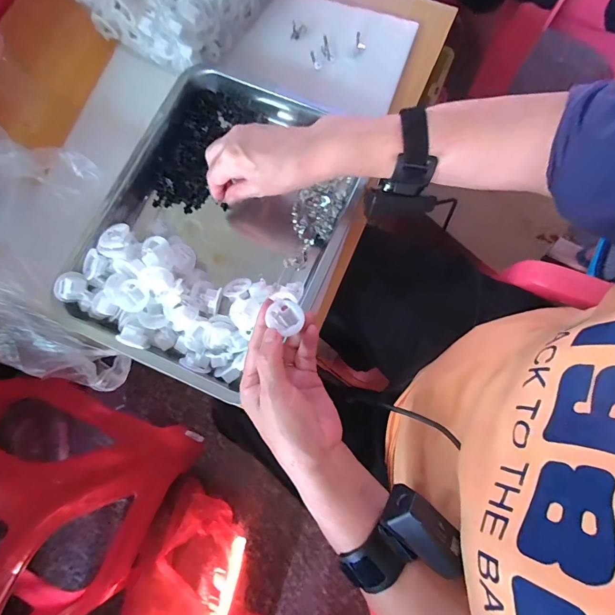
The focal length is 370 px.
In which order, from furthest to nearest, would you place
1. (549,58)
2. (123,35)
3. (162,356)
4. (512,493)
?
(549,58)
(123,35)
(162,356)
(512,493)

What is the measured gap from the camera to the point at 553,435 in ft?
0.75

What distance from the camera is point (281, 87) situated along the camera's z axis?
0.48 meters

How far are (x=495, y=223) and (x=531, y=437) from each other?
23.21 inches

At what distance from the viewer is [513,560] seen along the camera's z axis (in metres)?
0.21

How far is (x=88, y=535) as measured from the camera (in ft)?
3.41

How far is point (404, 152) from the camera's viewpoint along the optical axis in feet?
1.15

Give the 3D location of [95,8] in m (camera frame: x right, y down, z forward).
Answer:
(-0.273, -0.384, 0.490)

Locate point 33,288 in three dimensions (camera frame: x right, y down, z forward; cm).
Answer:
(-30.8, -2.0, 41.8)

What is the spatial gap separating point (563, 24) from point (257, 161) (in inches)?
33.05

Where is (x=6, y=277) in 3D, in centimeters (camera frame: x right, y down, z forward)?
(-33.2, -3.2, 41.1)

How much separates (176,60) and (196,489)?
896 mm

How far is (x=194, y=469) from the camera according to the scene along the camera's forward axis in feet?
3.11

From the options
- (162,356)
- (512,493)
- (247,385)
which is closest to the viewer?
(512,493)

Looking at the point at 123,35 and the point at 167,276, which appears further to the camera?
the point at 123,35

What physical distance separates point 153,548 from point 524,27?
1462 mm

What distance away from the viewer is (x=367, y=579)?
0.29m

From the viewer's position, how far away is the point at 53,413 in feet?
3.54

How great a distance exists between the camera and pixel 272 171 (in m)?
0.37

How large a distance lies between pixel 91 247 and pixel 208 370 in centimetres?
19.5

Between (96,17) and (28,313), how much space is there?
403mm

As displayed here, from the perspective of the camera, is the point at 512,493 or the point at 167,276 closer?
the point at 512,493

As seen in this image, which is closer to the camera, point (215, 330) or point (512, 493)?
point (512, 493)
